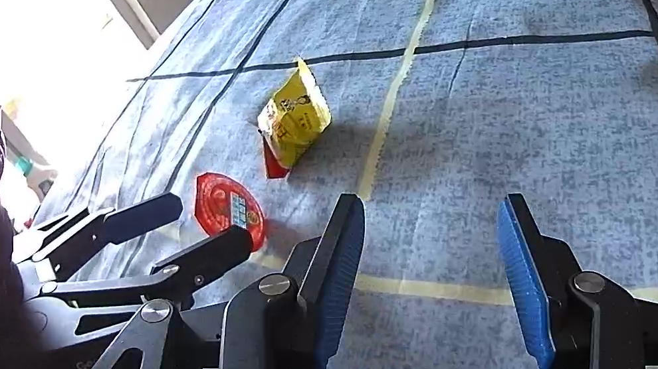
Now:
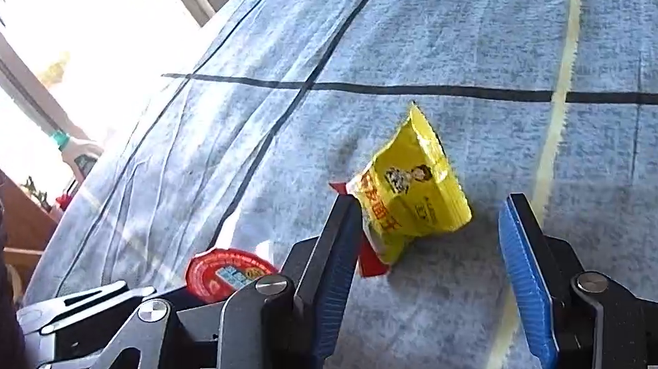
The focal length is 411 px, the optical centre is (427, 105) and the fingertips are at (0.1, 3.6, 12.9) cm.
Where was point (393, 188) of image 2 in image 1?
[285, 109]
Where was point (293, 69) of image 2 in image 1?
[228, 61]
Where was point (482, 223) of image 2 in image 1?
[348, 134]
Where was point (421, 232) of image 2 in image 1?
[306, 140]
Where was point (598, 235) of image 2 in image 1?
[424, 131]
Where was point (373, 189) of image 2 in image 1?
[272, 113]
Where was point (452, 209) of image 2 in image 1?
[321, 118]
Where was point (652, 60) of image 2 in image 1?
[480, 18]
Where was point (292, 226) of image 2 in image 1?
[224, 161]
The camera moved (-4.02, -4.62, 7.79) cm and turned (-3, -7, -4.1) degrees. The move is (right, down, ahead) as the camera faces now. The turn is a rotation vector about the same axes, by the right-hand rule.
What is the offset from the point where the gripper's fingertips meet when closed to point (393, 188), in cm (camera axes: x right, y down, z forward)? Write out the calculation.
Same point in image 1: (285, 109)
Lens distortion: small
With the camera's turn undone = (285, 109) rotated by (3, 7, 4.1) degrees = (340, 80)
Disparity in y = 80 − 188 = -108 px
Pixels from centre = 80 − 105 = -25 px
Depth = (focal length × move down − pixels from centre × move ahead) ÷ disparity = (411 × (-4.62) − (-25) × 7.79) ÷ (-108) = (-1898.82 − (-194.75)) ÷ (-108) = -1704.07 ÷ (-108) = 15.8 cm
Right of the camera = (x − centre x) × depth ÷ focal length = (393 − 427) × 15.8 ÷ 411 = -1.3 cm
Down from the camera = (y − centre y) × depth ÷ focal length = (188 − 105) × 15.8 ÷ 411 = 3.2 cm
Offset = (right, down, depth) − fingertips = (-1.3, 3.2, 15.8) − (0.1, 3.6, 12.9) = (-1.4, -0.4, 2.9) cm
Would closing now pinch that exact spot? no
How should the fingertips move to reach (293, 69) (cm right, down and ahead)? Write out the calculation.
Same point in image 1: (228, 61)
Lens distortion: too large to triangulate
Depth ≈ 29.4 cm
Right of the camera ≈ -10.0 cm
Down from the camera ≈ -2.7 cm
Offset = (right, down, depth) − fingertips = (-10.0, -2.7, 29.4) − (0.1, 3.6, 12.9) = (-10.1, -6.3, 16.5) cm
Would closing now pinch that exact spot? no
